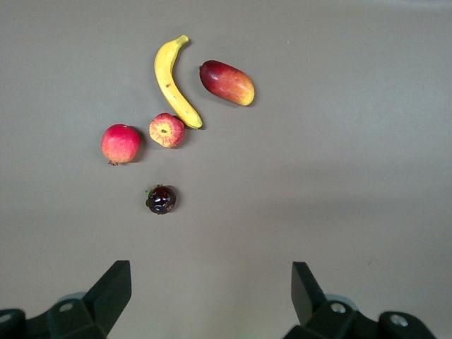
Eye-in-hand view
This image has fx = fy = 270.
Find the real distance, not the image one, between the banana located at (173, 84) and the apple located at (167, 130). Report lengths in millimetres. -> 99 millimetres
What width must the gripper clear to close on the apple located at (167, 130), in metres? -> 0.068 metres
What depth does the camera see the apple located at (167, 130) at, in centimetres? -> 53.9 centimetres
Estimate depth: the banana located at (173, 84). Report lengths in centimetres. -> 55.9 centimetres
